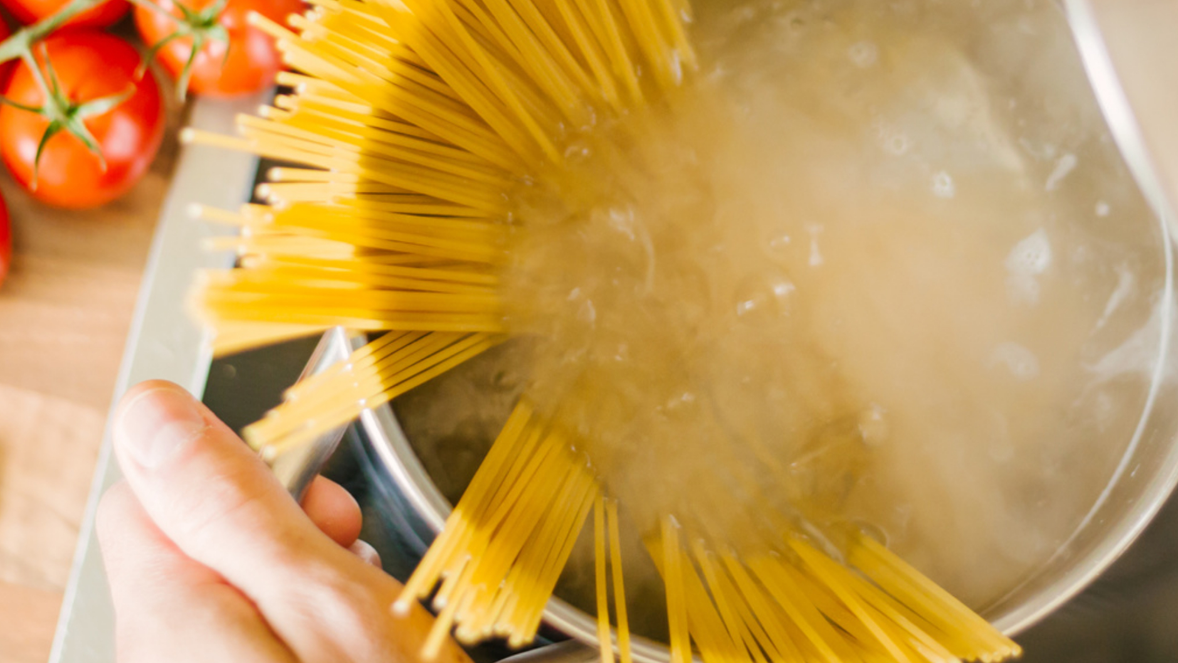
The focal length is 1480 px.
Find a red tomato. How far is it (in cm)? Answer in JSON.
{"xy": [80, 119], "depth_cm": 38.5}
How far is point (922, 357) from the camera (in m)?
0.366
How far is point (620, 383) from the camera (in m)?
0.344
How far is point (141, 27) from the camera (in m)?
0.416
